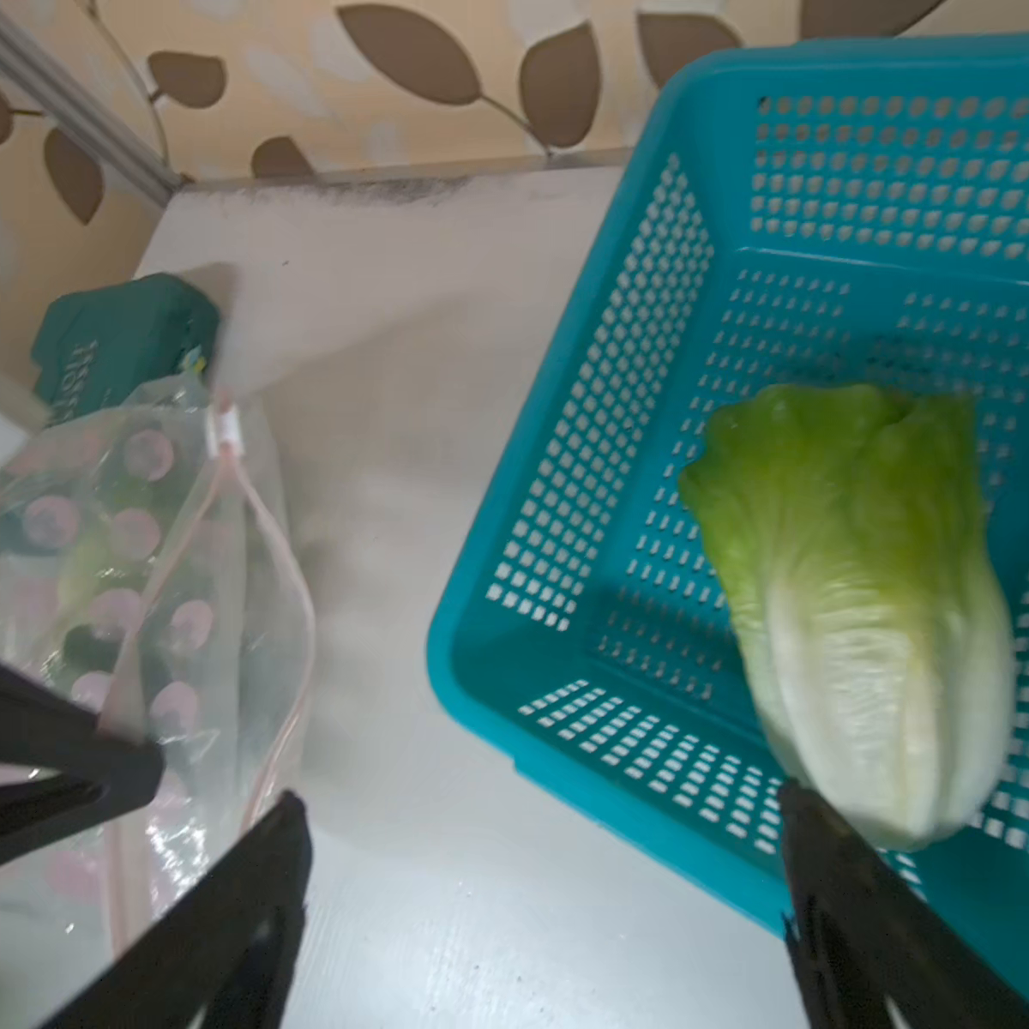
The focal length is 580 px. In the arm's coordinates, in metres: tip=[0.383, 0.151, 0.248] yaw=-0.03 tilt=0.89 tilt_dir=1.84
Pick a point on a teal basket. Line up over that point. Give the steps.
Teal basket: pixel (1028, 223)
Spot straight below the gripper: (669, 782)
Error right in the picture ≈ 0.195 m
Error up in the picture ≈ 0.250 m
Picture right, in the arm's axes = (cos(yaw), sin(yaw)) = (cos(-0.03), sin(-0.03)) = (1.000, -0.030)
Picture up, in the arm's axes = (-sin(yaw), cos(yaw)) = (0.030, 1.000)
Move = error right · picture right + error up · picture up = 0.195 · (1.000, -0.030) + 0.250 · (0.030, 1.000) = (0.203, 0.244) m
Goal = tip + move = (0.383, 0.151) + (0.203, 0.244) = (0.586, 0.395) m
Length of the move = √(0.203² + 0.244²) = 0.317 m
Already lined up (within 0.02 m)? 0.317 ≥ 0.02, so no
